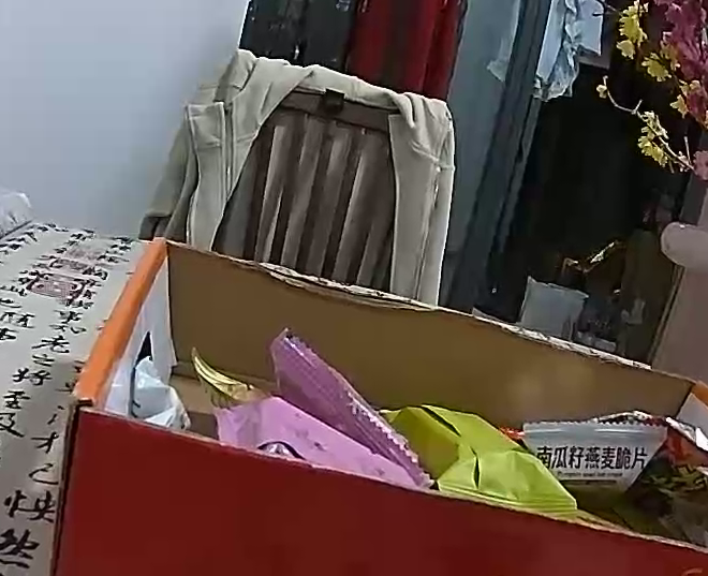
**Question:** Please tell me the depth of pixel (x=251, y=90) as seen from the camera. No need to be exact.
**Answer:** Roughly 5 ft.

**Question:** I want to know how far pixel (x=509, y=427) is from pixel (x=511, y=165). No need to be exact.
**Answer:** Somewhere around 6 ft.

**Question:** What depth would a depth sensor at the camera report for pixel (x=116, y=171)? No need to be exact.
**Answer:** Close to 6 ft.

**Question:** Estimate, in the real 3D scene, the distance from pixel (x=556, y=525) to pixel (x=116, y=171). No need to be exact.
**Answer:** It's about 6 ft.

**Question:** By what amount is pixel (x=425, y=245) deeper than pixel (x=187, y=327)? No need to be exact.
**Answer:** 4 ft, approximately.

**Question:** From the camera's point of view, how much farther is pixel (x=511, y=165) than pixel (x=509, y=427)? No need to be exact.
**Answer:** By about 6 ft.

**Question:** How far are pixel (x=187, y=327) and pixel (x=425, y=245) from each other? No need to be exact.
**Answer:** The distance is about 4 ft.

